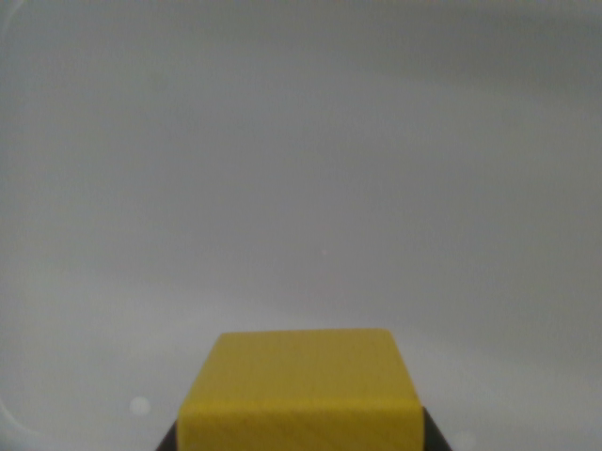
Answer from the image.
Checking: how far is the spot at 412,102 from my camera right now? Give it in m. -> approximately 0.394 metres
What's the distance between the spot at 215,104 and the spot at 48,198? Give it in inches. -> approximately 5.4 inches
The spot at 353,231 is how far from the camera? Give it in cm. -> approximately 41.0 centimetres
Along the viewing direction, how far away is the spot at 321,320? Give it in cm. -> approximately 42.0 centimetres
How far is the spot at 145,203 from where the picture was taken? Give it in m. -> approximately 0.412 metres
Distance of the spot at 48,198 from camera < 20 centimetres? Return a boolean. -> false
